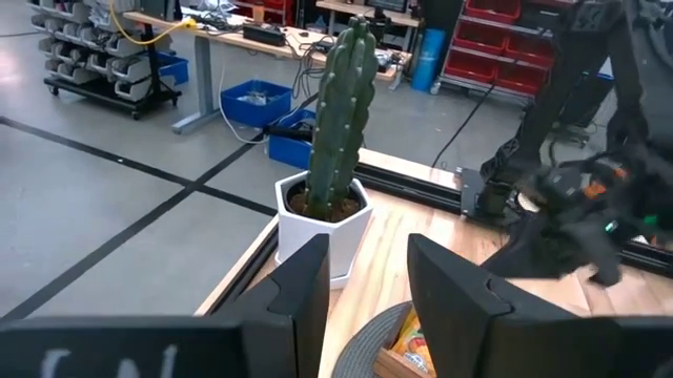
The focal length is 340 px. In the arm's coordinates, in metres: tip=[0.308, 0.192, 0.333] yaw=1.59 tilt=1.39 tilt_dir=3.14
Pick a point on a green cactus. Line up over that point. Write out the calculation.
Green cactus: pixel (347, 82)
Going straight down, the gripper lands: below the image
Gap right in the image ~ -0.001 m
Gap up in the image ~ 0.290 m
Image right, in the arm's axes = (cos(yaw), sin(yaw)) = (cos(1.59), sin(1.59)) = (-0.019, 1.000)
Image up, in the arm's axes = (-sin(yaw), cos(yaw)) = (-1.000, -0.019)
Move = gap right * image right + gap up * image up = -0.001 * (-0.019, 1.000) + 0.290 * (-1.000, -0.019) = (-0.290, -0.007) m
New position = tip + move = (0.308, 0.192) + (-0.290, -0.007) = (0.018, 0.185) m
Length of the move = sqrt((-0.290)**2 + (-0.007)**2) = 0.290 m
Lined up before the move (within 0.02 m)? 0.290 >= 0.02, so no
